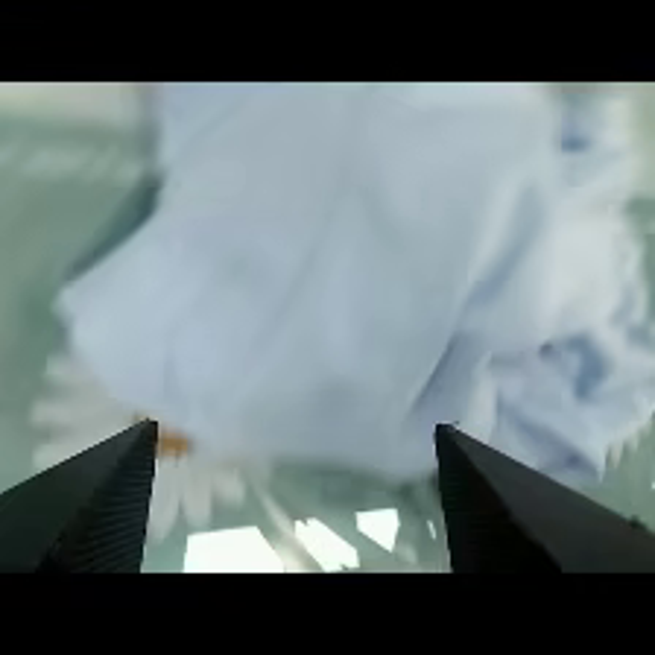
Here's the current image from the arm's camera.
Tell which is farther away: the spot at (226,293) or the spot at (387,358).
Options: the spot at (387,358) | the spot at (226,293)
the spot at (387,358)
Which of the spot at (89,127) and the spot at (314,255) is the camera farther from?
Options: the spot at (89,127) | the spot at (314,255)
the spot at (314,255)
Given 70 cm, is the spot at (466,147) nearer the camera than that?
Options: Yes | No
Yes
